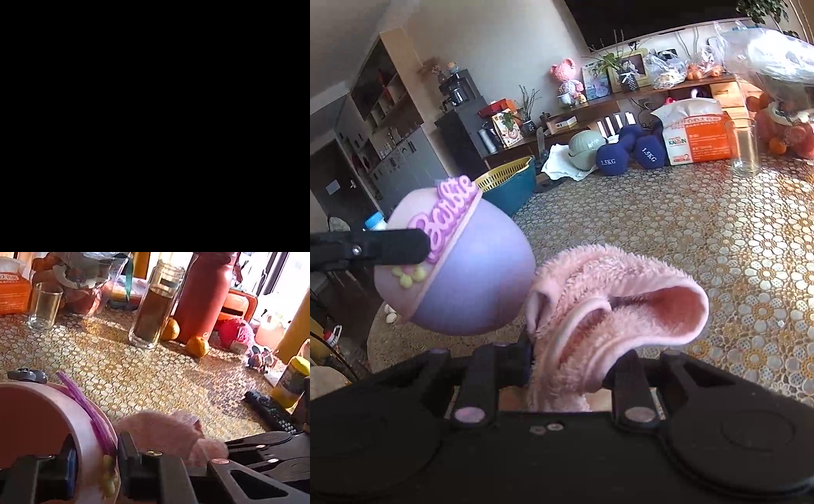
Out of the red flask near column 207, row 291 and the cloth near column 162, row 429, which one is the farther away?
red flask
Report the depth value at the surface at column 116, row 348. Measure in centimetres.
56.6
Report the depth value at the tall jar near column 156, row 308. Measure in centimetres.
57.2
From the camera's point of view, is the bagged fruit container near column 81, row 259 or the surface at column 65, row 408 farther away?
bagged fruit container near column 81, row 259
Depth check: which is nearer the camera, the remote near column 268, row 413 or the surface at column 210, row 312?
remote near column 268, row 413
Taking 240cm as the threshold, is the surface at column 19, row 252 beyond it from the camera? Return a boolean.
False
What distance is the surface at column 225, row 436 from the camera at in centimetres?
47.6
